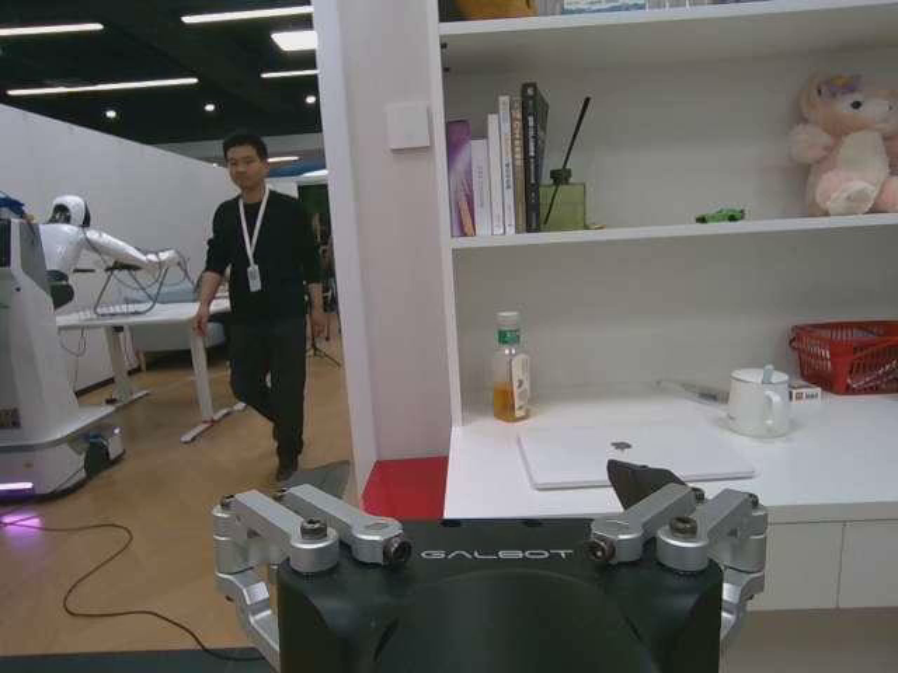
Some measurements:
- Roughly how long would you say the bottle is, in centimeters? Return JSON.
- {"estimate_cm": 20.3}
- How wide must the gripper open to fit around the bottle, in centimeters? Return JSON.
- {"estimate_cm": 6.7}
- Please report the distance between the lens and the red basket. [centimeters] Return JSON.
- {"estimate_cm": 104.1}
